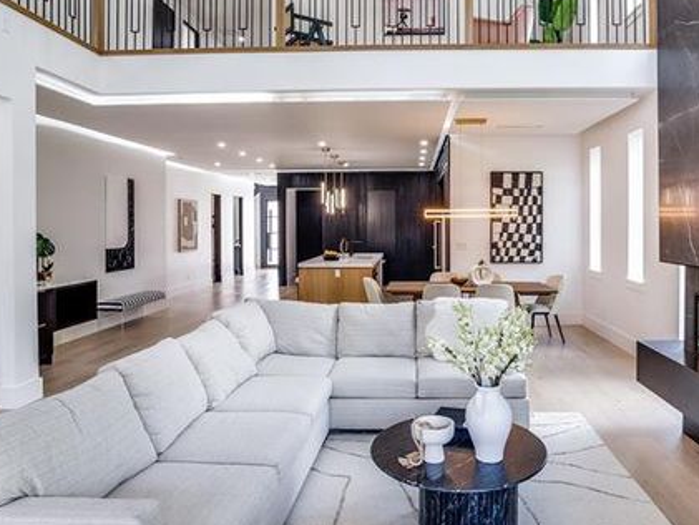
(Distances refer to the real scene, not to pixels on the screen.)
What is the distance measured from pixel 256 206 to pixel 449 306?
15251 mm

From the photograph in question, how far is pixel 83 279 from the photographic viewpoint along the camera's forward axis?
839 cm

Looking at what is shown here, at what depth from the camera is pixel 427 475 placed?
8.08 feet

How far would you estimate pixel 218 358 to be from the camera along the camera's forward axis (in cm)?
356

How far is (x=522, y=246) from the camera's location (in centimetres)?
835

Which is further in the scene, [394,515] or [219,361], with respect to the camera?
[219,361]

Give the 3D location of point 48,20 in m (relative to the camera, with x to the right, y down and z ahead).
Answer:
(-2.59, -2.13, 5.40)

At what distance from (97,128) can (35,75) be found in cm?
259

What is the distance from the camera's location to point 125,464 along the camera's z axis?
2.43 m

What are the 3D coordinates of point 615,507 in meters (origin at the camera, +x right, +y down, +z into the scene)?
(1.33, 1.21, 2.91)

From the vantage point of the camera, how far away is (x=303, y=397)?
11.3ft

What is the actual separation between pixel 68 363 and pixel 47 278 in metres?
1.09

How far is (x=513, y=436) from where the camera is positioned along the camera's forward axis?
9.55 feet

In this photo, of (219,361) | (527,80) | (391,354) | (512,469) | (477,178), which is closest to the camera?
(512,469)

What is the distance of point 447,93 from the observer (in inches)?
219

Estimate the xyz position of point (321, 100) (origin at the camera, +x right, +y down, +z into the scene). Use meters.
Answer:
(-0.25, -1.60, 5.85)

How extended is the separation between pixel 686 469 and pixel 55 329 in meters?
6.70

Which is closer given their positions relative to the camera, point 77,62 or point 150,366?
point 150,366

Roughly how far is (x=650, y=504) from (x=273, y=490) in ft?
6.20

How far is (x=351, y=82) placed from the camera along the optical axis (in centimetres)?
545

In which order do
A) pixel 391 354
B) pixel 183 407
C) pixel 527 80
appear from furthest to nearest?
pixel 527 80 → pixel 391 354 → pixel 183 407

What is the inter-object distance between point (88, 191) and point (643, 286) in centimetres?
714

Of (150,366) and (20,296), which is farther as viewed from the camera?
(20,296)
